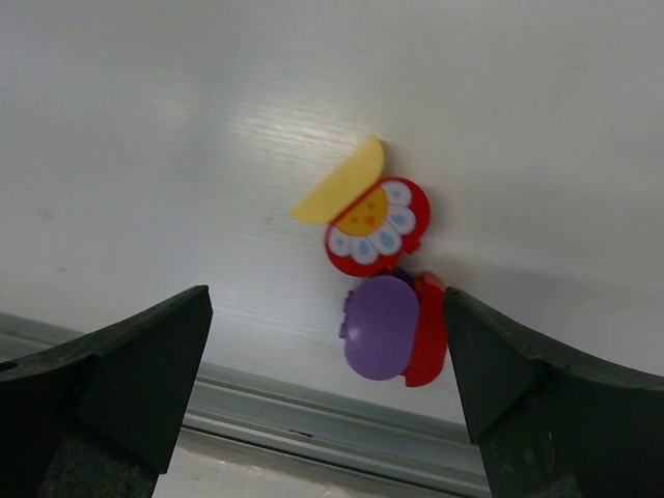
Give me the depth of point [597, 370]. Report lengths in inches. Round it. Depth: 3 in.
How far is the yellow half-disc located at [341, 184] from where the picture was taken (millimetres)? Estimated at 223 mm.
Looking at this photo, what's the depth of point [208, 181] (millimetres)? 266 mm or so.
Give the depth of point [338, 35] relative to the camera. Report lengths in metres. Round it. 0.24 m, roughly.
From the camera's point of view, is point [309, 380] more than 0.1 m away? Yes.
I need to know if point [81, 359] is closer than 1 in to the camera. No.
